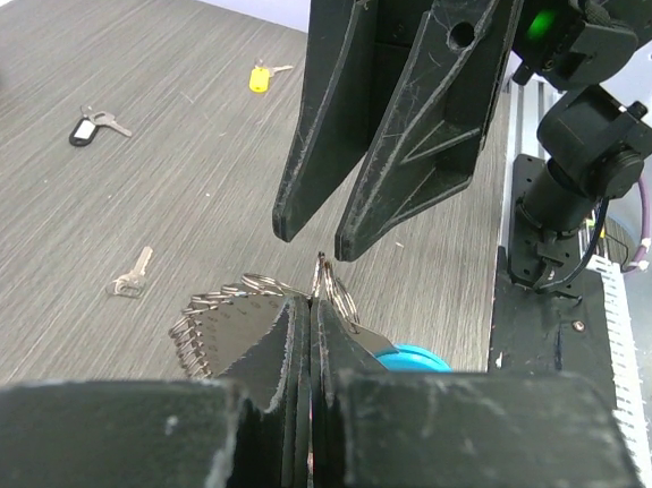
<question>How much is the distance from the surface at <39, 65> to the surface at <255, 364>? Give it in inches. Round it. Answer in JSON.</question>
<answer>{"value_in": 24}</answer>
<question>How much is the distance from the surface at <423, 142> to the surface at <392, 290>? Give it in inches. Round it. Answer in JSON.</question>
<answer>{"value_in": 10}</answer>
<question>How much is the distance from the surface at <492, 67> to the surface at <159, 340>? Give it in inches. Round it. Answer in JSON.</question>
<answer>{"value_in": 11}</answer>
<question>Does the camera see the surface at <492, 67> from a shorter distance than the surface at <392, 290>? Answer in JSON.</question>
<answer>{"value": true}</answer>
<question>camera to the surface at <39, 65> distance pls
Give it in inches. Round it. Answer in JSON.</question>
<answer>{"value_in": 21}</answer>
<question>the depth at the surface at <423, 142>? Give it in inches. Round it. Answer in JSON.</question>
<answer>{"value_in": 6}</answer>
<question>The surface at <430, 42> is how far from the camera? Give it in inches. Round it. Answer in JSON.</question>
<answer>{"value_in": 6}</answer>
